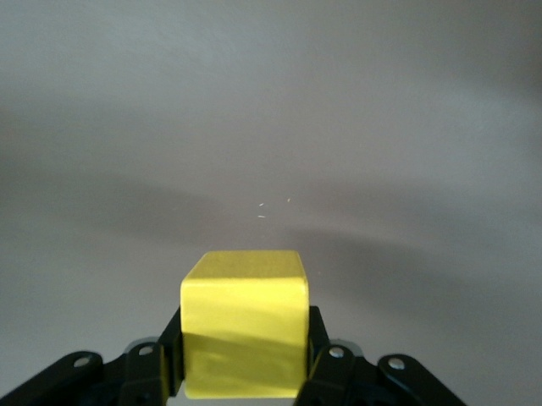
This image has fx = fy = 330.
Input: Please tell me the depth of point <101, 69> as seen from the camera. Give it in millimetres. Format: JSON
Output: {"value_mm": 301}
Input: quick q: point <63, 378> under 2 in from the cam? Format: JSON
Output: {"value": false}
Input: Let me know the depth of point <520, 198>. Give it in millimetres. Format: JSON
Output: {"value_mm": 295}
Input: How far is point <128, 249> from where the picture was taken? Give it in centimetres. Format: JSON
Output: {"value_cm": 34.8}
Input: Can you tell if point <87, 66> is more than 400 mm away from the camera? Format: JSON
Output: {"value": false}
